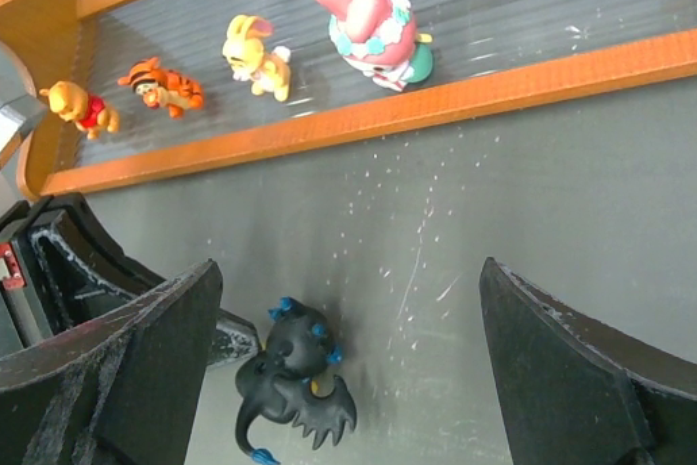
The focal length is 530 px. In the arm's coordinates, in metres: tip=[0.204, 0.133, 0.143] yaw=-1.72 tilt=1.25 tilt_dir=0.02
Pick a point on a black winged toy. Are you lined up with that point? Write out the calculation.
Black winged toy: pixel (274, 381)
Spot straight below the gripper: (478, 321)
Offset right in the picture: about -0.091 m
Offset up in the picture: about -0.029 m
Picture right, in the arm's axes = (cos(yaw), sin(yaw)) = (cos(-1.72), sin(-1.72)) = (-0.149, -0.989)
Picture up, in the arm's axes = (-sin(yaw), cos(yaw)) = (0.989, -0.149)
Move = offset right * picture right + offset up * picture up = -0.091 * (-0.149, -0.989) + (-0.029) * (0.989, -0.149) = (-0.015, 0.094) m
Target = tip + move = (0.204, 0.133) + (-0.015, 0.094) = (0.189, 0.227) m
Distance to move = sqrt((-0.015)^2 + 0.094^2) = 0.095 m
Lined up (within 0.02 m)? 0.095 >= 0.02, so no
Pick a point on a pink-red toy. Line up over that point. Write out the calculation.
Pink-red toy: pixel (373, 33)
Spot straight below the gripper: (478, 321)
Offset right in the picture: about -0.021 m
Offset up in the picture: about 0.127 m
Picture right, in the arm's axes = (cos(yaw), sin(yaw)) = (cos(-1.72), sin(-1.72)) = (-0.149, -0.989)
Picture up, in the arm's axes = (-sin(yaw), cos(yaw)) = (0.989, -0.149)
Move = offset right * picture right + offset up * picture up = -0.021 * (-0.149, -0.989) + 0.127 * (0.989, -0.149) = (0.129, 0.002) m
Target = tip + move = (0.204, 0.133) + (0.129, 0.002) = (0.333, 0.135) m
Distance to move = sqrt(0.129^2 + 0.002^2) = 0.129 m
Lined up before moving (within 0.02 m)? 0.129 >= 0.02, so no
